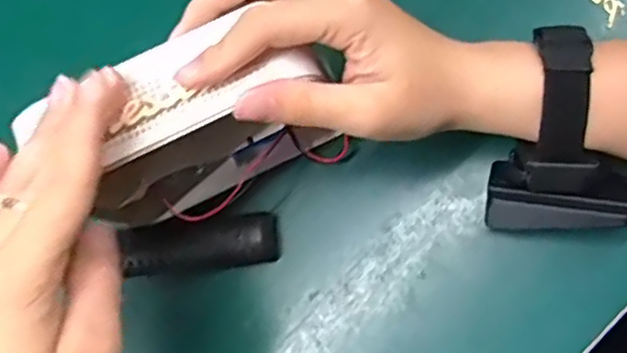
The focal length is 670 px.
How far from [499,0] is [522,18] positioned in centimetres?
1.8

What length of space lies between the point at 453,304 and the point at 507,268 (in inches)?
1.28

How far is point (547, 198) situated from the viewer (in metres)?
0.300

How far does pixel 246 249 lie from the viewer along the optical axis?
0.358m

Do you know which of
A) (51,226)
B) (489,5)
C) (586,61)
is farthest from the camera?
(489,5)

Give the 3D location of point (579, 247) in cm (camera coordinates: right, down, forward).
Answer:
(13.6, 3.8, 33.0)

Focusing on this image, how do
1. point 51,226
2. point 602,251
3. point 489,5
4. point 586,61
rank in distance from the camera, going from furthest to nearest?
1. point 489,5
2. point 602,251
3. point 586,61
4. point 51,226

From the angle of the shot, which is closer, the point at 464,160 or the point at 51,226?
the point at 51,226

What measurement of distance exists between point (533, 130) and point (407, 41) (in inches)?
2.88

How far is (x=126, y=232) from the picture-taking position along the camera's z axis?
37.3 centimetres

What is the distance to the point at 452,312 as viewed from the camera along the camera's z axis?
13.38 inches

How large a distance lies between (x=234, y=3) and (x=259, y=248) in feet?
0.418

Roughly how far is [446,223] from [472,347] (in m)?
0.063

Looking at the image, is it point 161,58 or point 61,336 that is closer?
point 61,336

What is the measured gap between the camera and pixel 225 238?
0.366 metres

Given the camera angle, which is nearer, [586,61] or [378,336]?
[586,61]

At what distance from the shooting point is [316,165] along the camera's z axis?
369 mm

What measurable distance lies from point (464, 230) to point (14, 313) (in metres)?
0.197

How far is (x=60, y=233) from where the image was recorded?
25.8 centimetres

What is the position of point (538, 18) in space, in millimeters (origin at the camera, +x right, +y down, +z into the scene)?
(125, -88, 355)

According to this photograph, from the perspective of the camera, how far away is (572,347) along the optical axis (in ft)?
1.065

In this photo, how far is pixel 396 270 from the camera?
35.1cm

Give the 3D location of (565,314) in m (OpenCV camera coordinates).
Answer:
(0.127, 0.071, 0.326)
